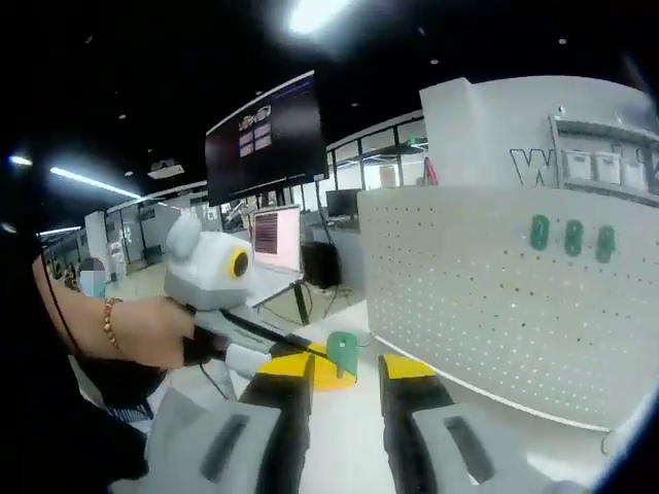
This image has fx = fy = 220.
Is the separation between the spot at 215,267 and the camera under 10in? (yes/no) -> Yes.
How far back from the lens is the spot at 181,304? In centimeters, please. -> Approx. 13.9cm.
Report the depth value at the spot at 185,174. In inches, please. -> Approx. 176.0in.
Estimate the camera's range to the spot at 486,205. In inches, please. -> Approx. 9.8in.
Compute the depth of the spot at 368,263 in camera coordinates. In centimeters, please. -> Approx. 50.2cm.
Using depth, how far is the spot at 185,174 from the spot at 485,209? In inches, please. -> Approx. 254.8in.
